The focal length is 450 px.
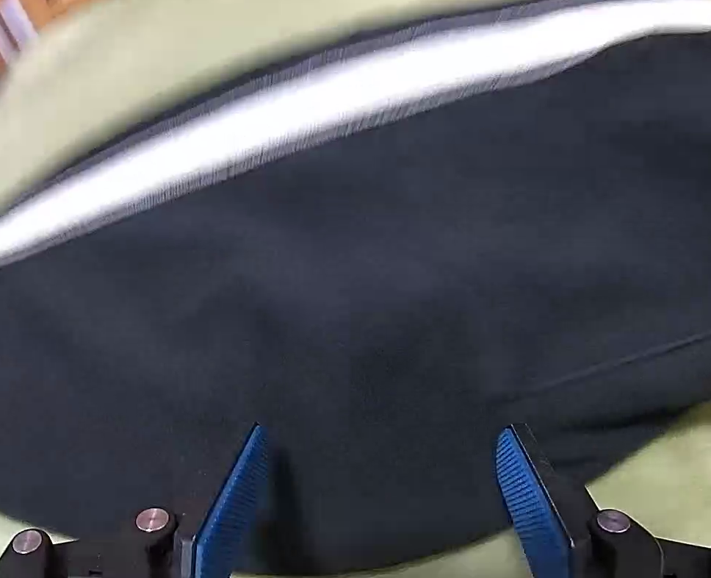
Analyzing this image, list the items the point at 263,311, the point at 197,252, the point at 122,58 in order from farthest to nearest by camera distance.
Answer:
1. the point at 122,58
2. the point at 197,252
3. the point at 263,311

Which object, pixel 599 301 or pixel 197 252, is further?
pixel 197 252

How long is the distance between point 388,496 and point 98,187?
25.0 centimetres

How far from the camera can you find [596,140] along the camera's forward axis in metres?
0.171

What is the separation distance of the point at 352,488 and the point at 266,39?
1.262 ft

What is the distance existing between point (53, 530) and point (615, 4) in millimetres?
391

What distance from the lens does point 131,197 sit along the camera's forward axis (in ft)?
0.773

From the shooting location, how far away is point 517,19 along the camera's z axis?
21.3cm

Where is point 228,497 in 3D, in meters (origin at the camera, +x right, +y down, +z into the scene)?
(-0.027, 0.043, 0.084)

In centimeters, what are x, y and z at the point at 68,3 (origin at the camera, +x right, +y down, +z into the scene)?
(-73.3, -73.1, 80.5)

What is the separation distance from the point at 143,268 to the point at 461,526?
176mm

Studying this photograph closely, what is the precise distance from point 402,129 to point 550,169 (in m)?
0.070

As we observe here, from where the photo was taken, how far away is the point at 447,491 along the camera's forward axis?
122 millimetres

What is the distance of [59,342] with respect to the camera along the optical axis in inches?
7.50

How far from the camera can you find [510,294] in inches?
5.72

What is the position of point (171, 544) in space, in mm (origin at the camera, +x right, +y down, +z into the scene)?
(-35, 47, 70)

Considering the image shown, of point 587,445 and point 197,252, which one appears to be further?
point 197,252

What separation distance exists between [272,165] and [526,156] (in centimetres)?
11.8

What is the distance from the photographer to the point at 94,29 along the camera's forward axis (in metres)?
0.672

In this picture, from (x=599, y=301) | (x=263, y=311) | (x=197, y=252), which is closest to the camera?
(x=599, y=301)

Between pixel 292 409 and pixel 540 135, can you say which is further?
pixel 540 135

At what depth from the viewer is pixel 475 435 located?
0.420ft

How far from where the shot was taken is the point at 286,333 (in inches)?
6.24
